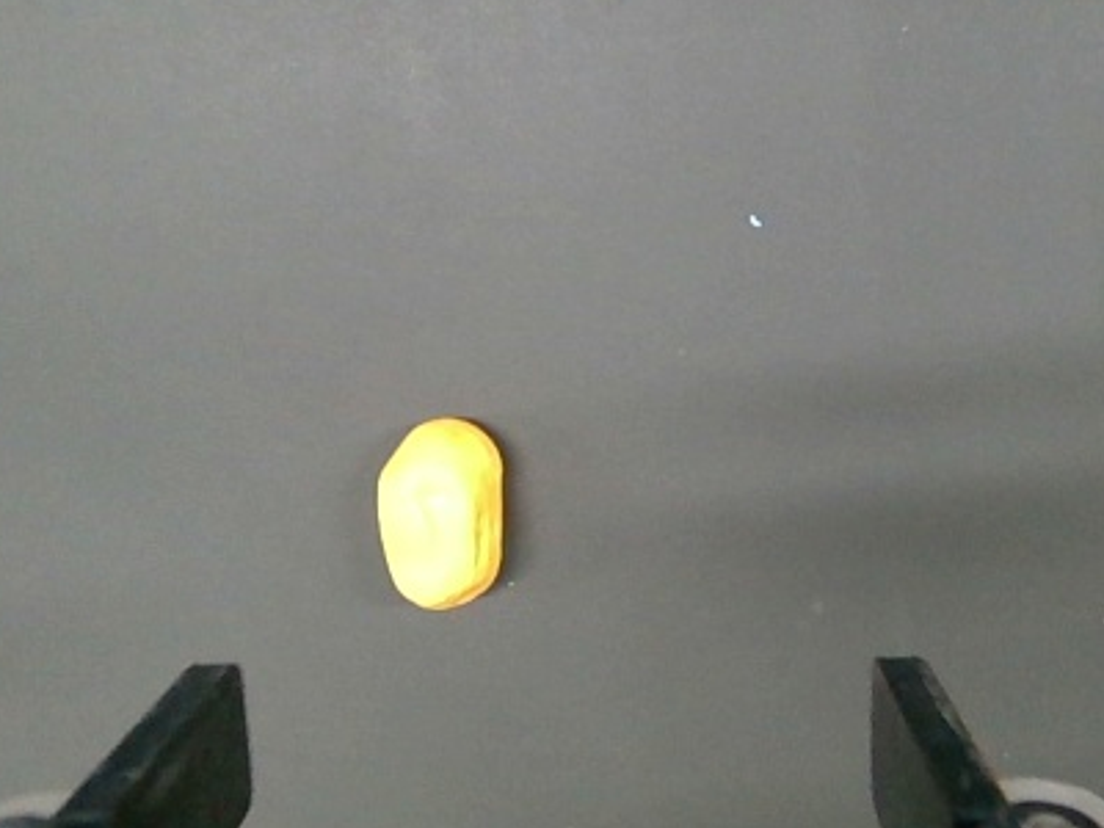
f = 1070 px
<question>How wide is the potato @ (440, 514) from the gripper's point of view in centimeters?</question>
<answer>About 6.1 centimeters.</answer>
